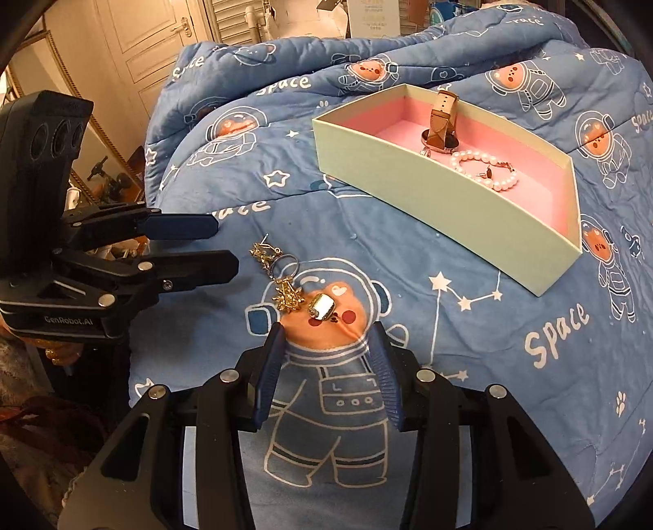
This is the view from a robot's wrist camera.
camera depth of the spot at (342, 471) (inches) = 3.3
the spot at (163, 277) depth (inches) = 3.9
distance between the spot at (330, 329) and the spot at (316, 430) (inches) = 2.1
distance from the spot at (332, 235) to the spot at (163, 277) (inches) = 4.1
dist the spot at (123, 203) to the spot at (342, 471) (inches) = 9.0
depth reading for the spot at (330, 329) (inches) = 5.0
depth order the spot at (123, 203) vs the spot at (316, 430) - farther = spot at (123, 203)
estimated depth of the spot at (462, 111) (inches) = 7.8
